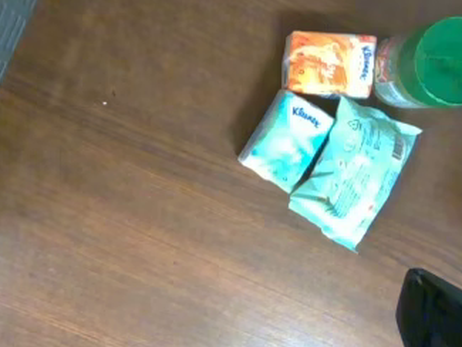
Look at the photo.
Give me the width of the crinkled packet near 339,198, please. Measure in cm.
6.3
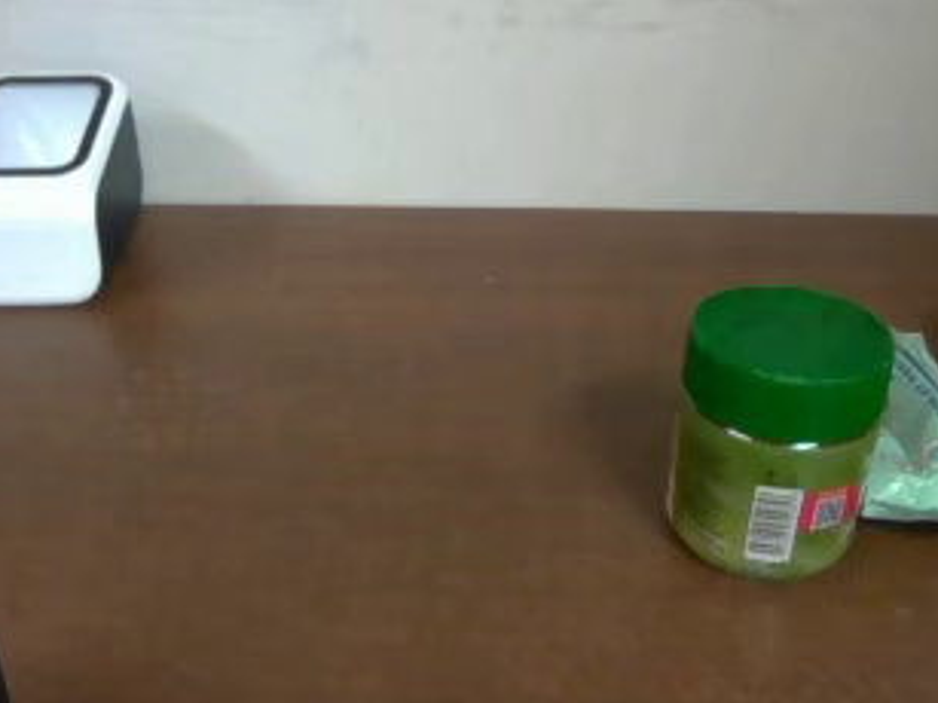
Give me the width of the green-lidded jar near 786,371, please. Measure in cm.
6.0
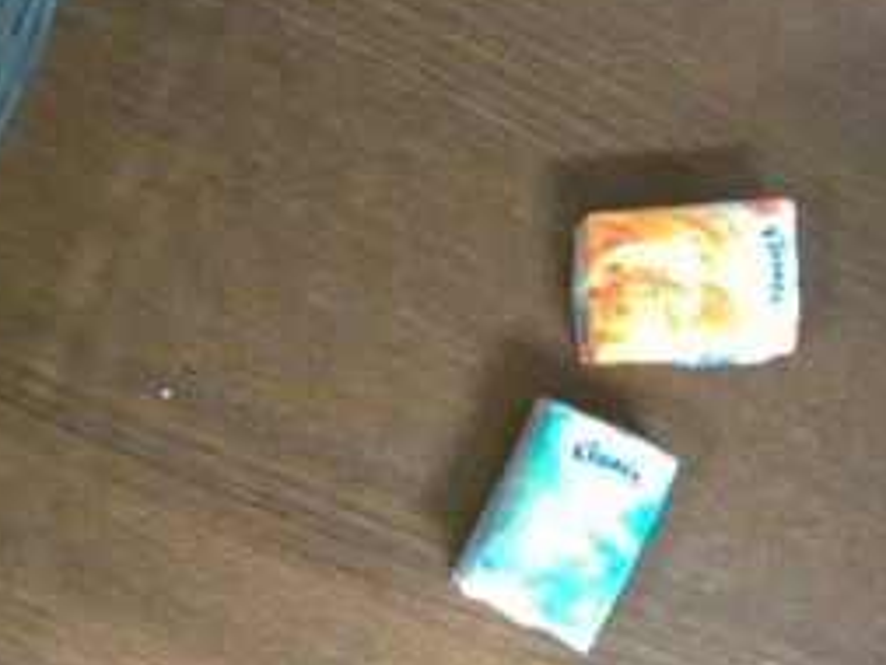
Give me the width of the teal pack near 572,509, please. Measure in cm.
5.3
